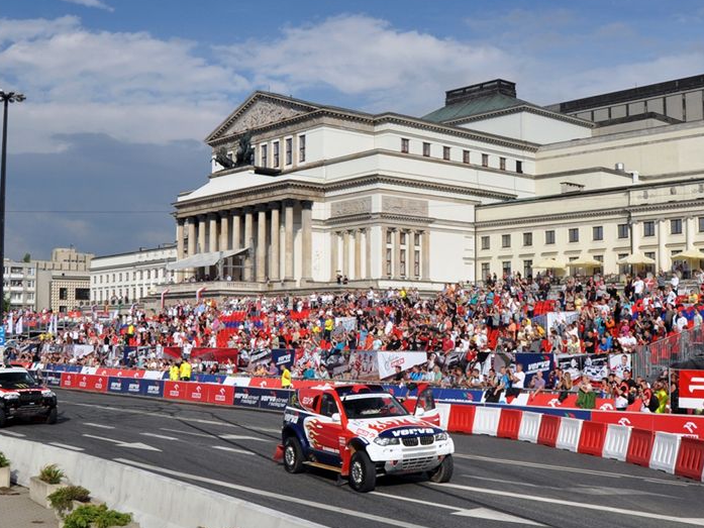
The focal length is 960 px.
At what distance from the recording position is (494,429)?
27.9 metres

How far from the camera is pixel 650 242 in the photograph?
233 feet

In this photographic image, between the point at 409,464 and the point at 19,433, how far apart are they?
15.3 m

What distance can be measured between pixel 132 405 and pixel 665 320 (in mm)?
21760

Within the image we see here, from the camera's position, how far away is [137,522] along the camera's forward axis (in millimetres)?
15439

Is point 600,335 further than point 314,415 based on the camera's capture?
Yes

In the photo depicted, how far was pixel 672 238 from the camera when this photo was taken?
69883mm

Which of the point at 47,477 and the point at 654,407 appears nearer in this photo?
the point at 47,477

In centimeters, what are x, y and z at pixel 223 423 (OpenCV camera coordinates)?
(-424, 530, 3187)

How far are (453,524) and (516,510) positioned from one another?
169 centimetres

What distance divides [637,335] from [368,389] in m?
16.7

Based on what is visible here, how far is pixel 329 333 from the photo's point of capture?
5040cm

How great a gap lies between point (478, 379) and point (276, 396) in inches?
340

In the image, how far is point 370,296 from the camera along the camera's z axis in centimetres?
6182

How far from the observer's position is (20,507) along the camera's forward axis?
17604 mm

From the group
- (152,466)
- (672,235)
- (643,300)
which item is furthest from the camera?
(672,235)

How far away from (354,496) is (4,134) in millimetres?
31742

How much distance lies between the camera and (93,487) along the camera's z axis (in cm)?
1713

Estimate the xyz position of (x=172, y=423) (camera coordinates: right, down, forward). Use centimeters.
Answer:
(-592, 527, 3176)

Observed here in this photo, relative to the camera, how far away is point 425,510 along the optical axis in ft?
52.6

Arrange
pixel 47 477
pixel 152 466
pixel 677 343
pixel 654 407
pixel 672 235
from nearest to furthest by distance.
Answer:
pixel 47 477 → pixel 152 466 → pixel 654 407 → pixel 677 343 → pixel 672 235

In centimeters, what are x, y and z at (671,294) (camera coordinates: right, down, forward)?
(1305, 124, 3879)

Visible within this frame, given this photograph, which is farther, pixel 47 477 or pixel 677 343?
pixel 677 343
